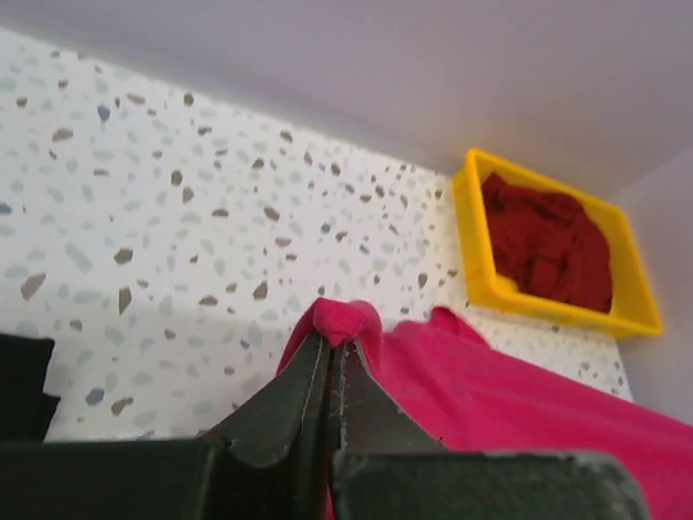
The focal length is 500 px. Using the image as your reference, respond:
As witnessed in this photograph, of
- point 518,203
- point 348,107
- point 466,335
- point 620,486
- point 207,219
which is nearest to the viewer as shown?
point 620,486

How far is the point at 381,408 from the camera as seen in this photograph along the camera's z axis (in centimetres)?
8.8

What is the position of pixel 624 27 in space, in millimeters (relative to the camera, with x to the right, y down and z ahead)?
(342, -287, 598)

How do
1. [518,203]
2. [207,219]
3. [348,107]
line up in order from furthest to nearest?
[518,203]
[348,107]
[207,219]

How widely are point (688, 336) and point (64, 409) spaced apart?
83.5 cm

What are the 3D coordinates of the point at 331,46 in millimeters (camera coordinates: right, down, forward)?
(-18, -259, 603)

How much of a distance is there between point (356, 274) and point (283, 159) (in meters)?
0.174

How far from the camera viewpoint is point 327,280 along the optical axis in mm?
587

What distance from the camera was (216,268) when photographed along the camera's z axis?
1.720ft

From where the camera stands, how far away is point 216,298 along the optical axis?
0.510 metres

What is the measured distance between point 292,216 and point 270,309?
0.127 m

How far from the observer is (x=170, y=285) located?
49.3 cm

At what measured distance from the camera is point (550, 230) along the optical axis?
2.526ft

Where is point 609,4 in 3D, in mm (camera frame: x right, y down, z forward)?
(308, -300, 569)

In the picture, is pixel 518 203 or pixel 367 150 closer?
pixel 367 150

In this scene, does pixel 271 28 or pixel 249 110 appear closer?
pixel 271 28

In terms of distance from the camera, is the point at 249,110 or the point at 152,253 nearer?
the point at 152,253

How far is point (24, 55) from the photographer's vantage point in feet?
1.730

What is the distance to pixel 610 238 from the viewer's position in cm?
88.5

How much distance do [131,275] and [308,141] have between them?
302 mm

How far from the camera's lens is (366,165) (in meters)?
0.705

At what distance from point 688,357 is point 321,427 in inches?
33.74

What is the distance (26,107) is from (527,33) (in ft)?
1.852
